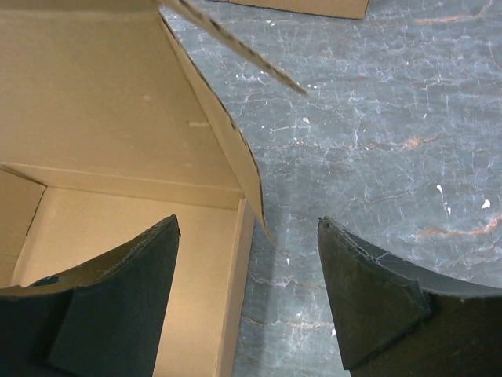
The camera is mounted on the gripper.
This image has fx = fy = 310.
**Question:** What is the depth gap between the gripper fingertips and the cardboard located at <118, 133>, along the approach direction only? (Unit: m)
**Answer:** Around 0.061 m

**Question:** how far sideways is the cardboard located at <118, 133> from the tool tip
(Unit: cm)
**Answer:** 7.8 cm left

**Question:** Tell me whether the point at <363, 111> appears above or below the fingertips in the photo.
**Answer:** Above

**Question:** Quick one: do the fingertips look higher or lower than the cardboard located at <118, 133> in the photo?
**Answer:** Lower

